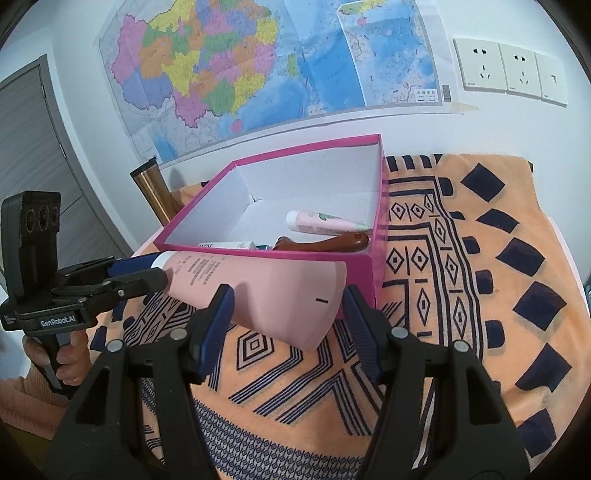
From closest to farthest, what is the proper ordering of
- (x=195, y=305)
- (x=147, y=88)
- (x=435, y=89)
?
(x=195, y=305) → (x=435, y=89) → (x=147, y=88)

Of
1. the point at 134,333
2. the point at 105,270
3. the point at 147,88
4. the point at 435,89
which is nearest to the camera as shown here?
the point at 105,270

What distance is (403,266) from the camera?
24.8cm

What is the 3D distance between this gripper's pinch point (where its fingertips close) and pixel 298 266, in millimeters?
18

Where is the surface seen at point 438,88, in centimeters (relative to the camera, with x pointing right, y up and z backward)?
(23.5, 22.4, -24.1)

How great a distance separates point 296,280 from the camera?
0.406 feet

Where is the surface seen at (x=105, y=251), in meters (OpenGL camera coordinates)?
(-1.186, -0.124, -1.134)

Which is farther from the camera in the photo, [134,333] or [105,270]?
[134,333]

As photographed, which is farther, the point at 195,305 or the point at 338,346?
the point at 338,346

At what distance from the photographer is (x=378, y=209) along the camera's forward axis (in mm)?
178

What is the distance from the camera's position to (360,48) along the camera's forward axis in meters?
0.255

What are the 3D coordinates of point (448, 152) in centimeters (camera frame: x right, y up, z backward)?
(27.6, 13.6, -29.7)

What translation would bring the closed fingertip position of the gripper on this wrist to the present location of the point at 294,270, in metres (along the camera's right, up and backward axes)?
(0.003, 0.015, 0.001)

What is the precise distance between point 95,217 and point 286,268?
154.2 centimetres

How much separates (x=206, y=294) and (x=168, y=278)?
4.7 cm

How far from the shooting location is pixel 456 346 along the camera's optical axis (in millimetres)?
59

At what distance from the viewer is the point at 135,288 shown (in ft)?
0.443

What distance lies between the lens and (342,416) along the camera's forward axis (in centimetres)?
14.3

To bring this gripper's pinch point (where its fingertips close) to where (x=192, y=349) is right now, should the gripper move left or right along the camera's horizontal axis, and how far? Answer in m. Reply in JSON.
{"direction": "left", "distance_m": 0.035}

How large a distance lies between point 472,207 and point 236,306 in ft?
1.166

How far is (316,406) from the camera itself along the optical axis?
0.158m

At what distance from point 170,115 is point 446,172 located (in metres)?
0.651

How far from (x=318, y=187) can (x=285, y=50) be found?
26.5 centimetres

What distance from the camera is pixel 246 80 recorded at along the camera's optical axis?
0.370m

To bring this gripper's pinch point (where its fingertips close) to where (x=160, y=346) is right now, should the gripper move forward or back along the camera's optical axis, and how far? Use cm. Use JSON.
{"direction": "back", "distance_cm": 6.4}

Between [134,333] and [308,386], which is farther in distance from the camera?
[134,333]

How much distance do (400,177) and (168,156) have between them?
63.8cm
